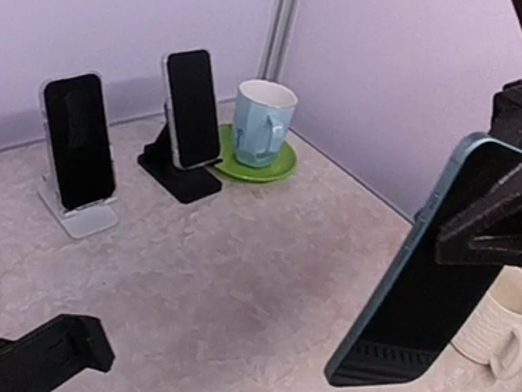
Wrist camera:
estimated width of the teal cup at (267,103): 7.5 centimetres
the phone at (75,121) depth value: 51.6 centimetres
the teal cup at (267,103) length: 12.5 centimetres
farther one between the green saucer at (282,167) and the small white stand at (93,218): the green saucer
